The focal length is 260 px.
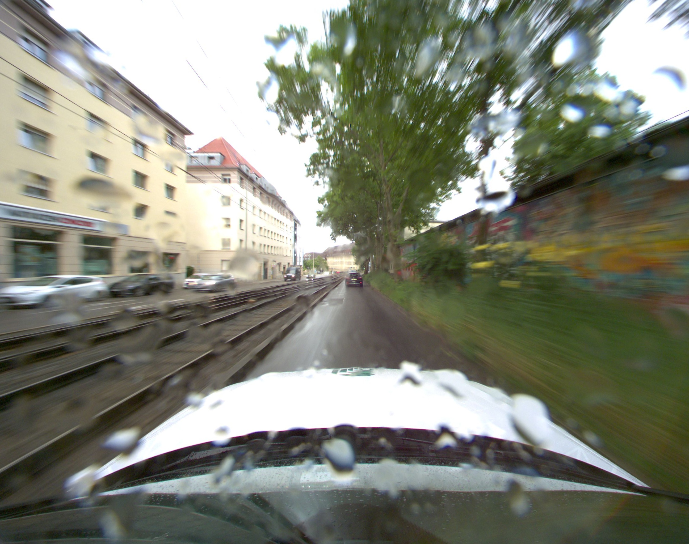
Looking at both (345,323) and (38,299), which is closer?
(345,323)

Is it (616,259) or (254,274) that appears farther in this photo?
(254,274)

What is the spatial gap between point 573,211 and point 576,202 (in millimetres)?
278

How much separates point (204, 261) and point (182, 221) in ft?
27.4

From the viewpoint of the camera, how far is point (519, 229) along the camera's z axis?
401 inches

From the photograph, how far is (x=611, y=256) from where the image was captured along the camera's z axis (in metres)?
6.51

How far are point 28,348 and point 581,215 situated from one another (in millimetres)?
12864

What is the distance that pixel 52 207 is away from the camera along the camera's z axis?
1644cm

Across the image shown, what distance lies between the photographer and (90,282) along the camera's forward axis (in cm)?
1414

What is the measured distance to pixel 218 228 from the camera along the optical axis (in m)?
35.9

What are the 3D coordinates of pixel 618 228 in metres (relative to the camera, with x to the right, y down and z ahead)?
(6.66, -1.02, 6.37)

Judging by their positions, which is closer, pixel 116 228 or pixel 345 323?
pixel 345 323

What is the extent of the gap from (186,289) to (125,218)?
7.52 m

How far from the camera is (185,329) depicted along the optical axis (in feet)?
20.8

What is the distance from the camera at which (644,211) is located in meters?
5.83

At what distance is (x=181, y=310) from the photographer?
1003 centimetres

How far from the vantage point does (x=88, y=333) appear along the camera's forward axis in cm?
564

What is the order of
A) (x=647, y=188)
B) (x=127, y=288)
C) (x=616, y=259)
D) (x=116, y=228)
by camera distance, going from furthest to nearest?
(x=116, y=228) > (x=127, y=288) > (x=616, y=259) > (x=647, y=188)

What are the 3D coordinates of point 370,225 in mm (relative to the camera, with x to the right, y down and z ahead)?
(2877, -6161, 35364)

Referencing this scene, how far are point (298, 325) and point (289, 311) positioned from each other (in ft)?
9.48

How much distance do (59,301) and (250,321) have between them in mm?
11823

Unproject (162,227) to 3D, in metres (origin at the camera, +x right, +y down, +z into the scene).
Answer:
(-18.79, -4.29, 25.89)

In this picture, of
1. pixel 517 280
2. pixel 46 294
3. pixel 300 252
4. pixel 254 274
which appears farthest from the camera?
pixel 300 252
